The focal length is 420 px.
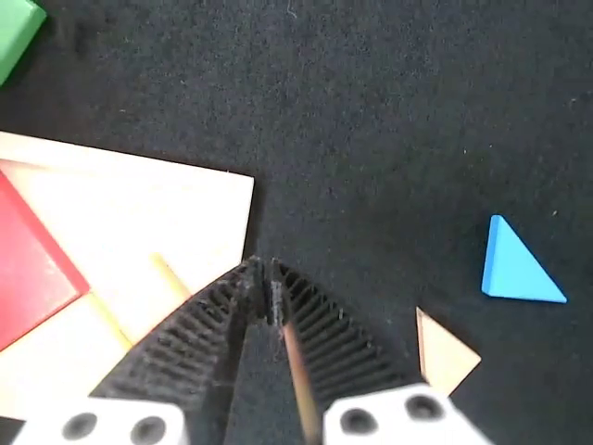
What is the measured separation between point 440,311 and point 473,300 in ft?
0.05

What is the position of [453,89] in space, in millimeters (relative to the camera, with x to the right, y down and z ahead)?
(69, -54, 179)

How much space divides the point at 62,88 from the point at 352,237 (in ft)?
0.45

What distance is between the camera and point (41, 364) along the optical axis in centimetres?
18.4

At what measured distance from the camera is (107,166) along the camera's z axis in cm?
17.6

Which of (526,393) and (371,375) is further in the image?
(526,393)

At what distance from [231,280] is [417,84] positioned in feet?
0.39

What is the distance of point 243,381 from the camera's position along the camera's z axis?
19.0 centimetres

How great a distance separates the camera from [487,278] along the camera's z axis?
7.15 inches

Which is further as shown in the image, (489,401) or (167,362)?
(489,401)

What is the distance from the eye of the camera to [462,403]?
19.4 cm

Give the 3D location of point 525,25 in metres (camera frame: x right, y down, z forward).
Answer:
(0.099, -0.080, 0.178)

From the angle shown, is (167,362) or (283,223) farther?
(283,223)

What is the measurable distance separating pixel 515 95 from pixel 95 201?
0.18m

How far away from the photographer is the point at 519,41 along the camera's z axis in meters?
0.18

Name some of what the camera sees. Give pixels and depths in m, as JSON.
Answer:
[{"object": "wooden tray", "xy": [199, 209], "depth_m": 0.179}]

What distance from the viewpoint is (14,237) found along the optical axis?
17.7 cm

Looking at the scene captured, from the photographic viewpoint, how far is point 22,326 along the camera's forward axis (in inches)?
7.12
